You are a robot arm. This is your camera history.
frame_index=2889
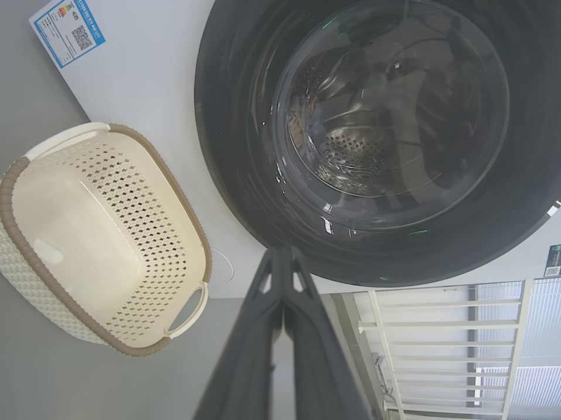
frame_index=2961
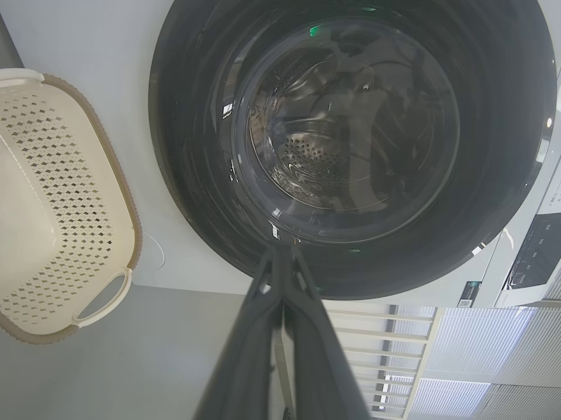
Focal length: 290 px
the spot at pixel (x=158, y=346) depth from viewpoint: 71.8 cm.
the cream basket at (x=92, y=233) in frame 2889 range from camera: 46.0 cm.
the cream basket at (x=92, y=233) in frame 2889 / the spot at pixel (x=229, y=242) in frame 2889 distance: 21.7 cm.
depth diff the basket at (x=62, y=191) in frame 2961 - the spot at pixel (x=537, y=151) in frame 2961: 16.0 cm.
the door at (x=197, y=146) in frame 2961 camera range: 35.6 cm.
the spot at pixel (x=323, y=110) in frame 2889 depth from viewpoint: 37.8 cm.
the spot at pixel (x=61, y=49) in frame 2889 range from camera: 39.5 cm.
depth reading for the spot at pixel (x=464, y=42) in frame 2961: 25.5 cm.
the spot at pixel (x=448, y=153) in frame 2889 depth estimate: 35.0 cm.
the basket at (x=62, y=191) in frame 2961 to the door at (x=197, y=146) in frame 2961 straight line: 24.5 cm.
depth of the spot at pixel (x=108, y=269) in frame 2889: 47.5 cm.
